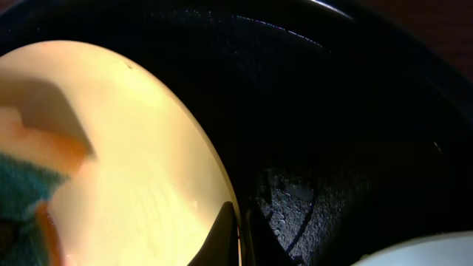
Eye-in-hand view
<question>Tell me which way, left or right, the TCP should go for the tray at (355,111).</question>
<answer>The answer is right.</answer>
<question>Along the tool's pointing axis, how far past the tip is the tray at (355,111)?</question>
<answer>3.7 cm ahead.</answer>
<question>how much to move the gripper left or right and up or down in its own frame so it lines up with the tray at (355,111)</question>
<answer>You'd move 5.8 cm to the right and 3.3 cm up.</answer>
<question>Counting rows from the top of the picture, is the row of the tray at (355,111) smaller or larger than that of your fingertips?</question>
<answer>The row number is smaller for the tray at (355,111).</answer>
